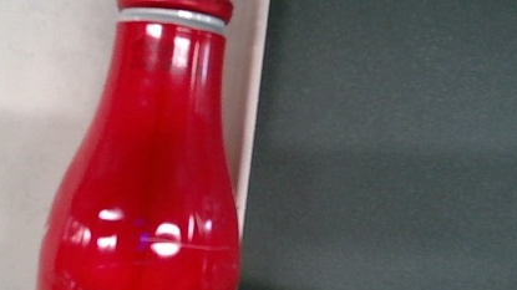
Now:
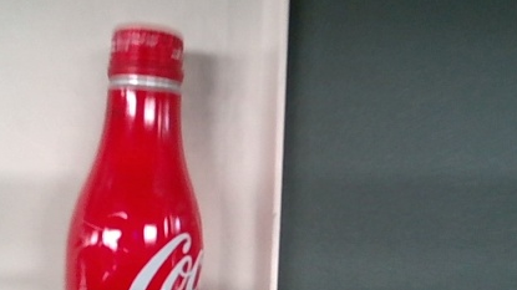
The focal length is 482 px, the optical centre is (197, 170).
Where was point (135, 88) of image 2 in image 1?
moved
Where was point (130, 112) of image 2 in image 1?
moved
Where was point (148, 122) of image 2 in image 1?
moved
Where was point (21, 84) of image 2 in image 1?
out of view
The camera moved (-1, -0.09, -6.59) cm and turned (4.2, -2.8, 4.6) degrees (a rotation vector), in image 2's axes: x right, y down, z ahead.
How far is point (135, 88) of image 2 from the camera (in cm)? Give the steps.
Same point in image 1: it moved, so can't triangulate
Estimated depth ≈ 17.6 cm
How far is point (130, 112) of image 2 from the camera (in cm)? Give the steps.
Same point in image 1: it moved, so can't triangulate
Estimated depth ≈ 17.6 cm
